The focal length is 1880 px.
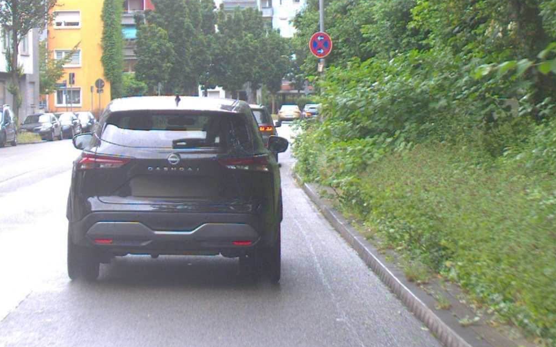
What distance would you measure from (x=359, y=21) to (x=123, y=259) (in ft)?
127

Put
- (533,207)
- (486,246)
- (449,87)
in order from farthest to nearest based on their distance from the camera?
(449,87) > (486,246) > (533,207)

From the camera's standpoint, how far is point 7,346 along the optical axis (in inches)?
477

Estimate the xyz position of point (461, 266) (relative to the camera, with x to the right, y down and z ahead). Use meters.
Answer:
(1.51, 0.76, 15.63)

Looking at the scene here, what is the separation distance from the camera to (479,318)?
12.9 m

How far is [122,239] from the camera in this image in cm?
1490

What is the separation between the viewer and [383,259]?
731 inches

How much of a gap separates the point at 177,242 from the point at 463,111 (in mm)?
10373

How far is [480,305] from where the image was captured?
44.8 feet

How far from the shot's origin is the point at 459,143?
25.7 m

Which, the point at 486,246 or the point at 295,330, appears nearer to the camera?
the point at 295,330

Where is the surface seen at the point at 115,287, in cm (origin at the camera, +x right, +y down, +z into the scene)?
(-133, 93, 1544)

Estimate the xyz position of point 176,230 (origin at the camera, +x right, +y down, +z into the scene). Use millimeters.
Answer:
(-805, 448, 14929)

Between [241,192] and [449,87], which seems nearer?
[241,192]

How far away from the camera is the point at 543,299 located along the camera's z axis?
10.9 metres

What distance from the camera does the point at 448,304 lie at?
1367cm

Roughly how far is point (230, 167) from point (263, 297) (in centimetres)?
113

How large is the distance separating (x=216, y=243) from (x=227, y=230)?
0.44ft

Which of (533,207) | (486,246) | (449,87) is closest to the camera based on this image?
(533,207)

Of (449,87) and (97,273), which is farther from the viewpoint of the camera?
(449,87)

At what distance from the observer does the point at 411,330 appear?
524 inches

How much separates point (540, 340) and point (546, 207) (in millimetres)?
1629

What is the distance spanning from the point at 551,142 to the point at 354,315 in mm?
8985
